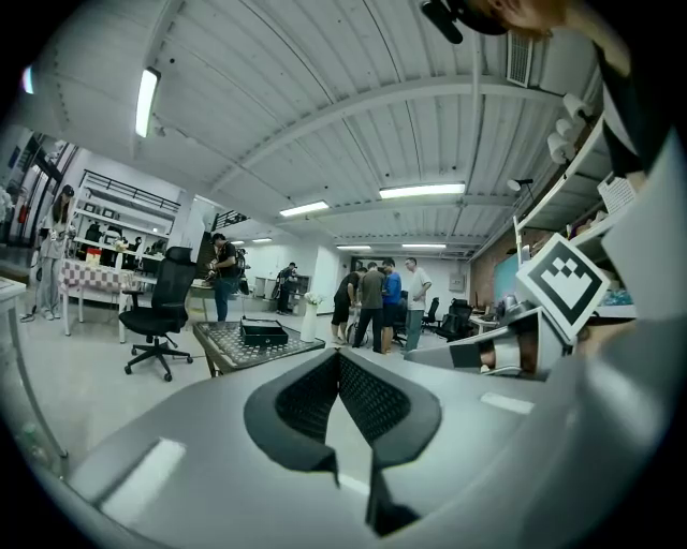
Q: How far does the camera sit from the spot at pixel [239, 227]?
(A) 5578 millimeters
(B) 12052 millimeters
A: (A)
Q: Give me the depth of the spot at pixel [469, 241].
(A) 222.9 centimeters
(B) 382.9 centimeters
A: (B)
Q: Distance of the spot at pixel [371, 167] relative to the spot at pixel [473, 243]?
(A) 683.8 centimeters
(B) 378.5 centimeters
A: (B)
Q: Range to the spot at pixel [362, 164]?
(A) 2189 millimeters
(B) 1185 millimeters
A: (A)
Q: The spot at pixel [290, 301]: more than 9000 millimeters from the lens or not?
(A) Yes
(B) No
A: (B)
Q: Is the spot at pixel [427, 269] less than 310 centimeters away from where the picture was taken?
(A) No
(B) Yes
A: (A)
